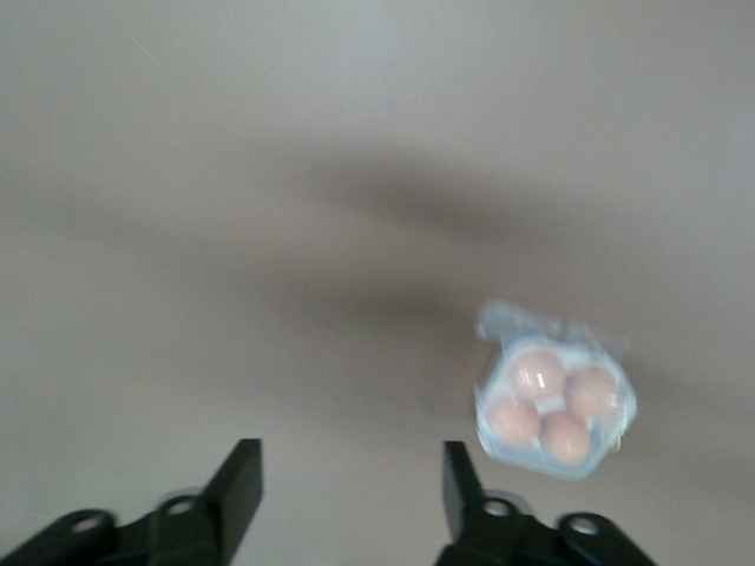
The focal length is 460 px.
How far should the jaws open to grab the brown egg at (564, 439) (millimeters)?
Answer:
37
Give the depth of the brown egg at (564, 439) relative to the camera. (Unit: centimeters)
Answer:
36.2
